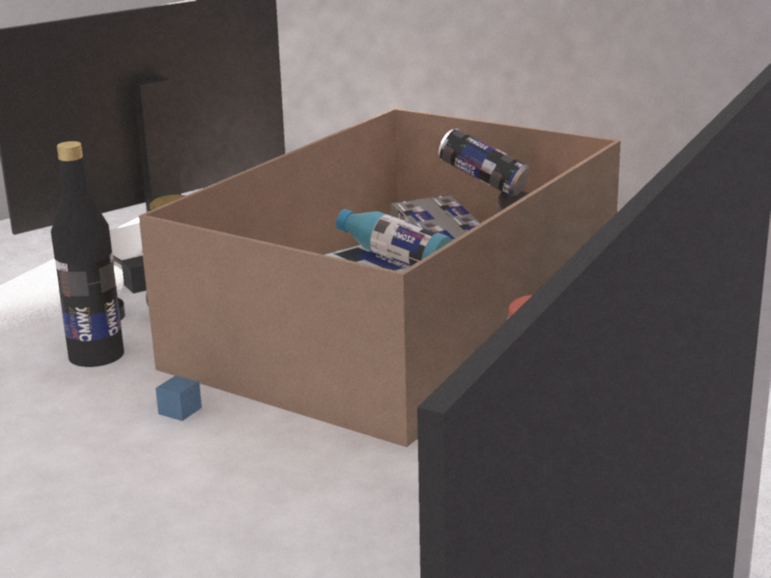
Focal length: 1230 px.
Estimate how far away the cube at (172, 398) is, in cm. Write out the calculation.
Real size ≈ 5.4 cm
Opposite edges: (156, 400), (200, 396)
Size in pixels = √((200 - 156)² + (400 - 396)²) = 44 px
Distance from the camera = focal length × real size / size in pixels = 1230 × 5.4 / 44 = 151.0 cm
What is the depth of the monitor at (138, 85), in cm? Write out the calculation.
Real size ≈ 30.7 cm
Opposite edges: (127, 10), (155, 198)
Size in pixels = √((155 - 127)² + (198 - 10)²) = 190 px
Distance from the camera = focal length × real size / size in pixels = 1230 × 30.7 / 190 = 198.7 cm
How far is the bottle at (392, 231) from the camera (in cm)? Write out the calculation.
Real size ≈ 5.4 cm
Opposite edges: (384, 255), (398, 218)
Size in pixels = √((398 - 384)² + (255 - 218)²) = 40 px
Distance from the camera = focal length × real size / size in pixels = 1230 × 5.4 / 40 = 166.1 cm
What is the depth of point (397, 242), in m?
1.651
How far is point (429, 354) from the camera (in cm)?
145.5
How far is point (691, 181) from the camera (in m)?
1.342
